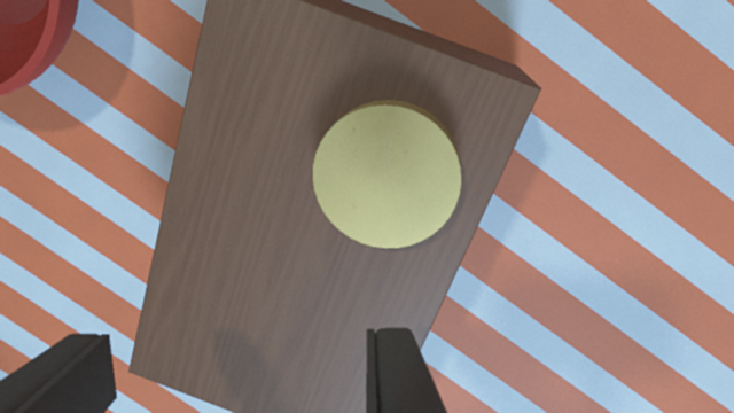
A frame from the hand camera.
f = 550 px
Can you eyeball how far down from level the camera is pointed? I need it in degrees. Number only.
68
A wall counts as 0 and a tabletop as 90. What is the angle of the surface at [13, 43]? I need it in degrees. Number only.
55
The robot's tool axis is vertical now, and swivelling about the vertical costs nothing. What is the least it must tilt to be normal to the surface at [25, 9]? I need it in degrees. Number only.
0
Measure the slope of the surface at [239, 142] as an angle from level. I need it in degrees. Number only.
0
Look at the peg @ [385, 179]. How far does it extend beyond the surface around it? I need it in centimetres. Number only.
0.9
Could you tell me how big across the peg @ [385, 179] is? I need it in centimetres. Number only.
4.3
